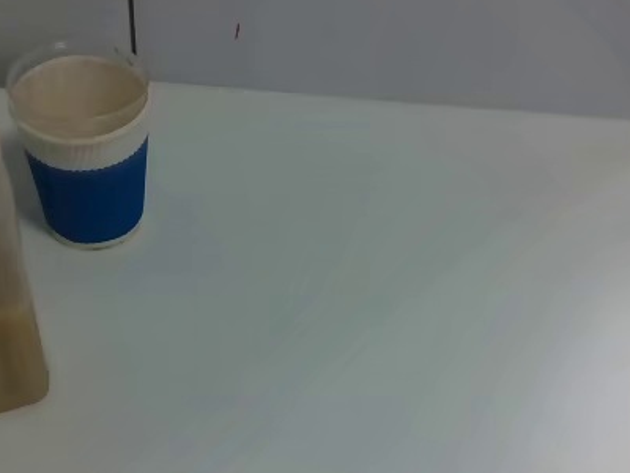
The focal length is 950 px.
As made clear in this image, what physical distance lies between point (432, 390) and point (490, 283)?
3.71 inches

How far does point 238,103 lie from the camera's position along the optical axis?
26.84 inches

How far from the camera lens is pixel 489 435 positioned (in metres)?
0.475

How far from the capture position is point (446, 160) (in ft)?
2.132

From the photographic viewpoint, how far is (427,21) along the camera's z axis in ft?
2.101

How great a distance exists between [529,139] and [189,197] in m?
0.246

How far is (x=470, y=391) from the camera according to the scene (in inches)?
19.52

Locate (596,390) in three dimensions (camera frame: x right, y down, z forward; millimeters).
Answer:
(147, 81, 505)

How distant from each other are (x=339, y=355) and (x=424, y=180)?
0.169 metres

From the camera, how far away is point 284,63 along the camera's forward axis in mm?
671

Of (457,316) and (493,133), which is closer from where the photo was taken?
(457,316)

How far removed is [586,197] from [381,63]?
0.165 m

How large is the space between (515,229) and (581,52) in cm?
13.8

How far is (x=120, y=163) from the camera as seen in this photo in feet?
1.655

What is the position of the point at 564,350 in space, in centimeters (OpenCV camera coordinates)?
(13.6, 6.2, 52.5)

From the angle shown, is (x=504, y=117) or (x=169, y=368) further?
(x=504, y=117)

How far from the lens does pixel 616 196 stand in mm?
634

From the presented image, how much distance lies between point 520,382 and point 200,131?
0.920 feet

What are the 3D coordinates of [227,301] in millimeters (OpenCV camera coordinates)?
(-49, 37, 530)

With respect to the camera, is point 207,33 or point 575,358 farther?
point 207,33

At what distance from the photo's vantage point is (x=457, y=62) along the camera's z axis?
66.2cm
